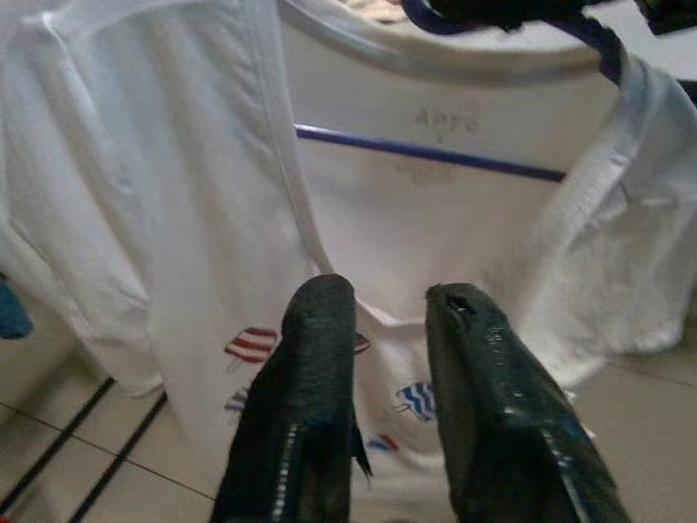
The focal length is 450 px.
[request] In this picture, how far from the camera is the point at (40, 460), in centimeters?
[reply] 84.7cm
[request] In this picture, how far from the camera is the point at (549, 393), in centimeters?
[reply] 6.3cm
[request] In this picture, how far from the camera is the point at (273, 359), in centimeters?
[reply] 7.1cm
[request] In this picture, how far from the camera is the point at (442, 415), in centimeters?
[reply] 8.0cm
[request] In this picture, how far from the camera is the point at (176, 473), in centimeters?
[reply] 81.9cm
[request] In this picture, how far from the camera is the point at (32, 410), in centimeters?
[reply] 87.5cm
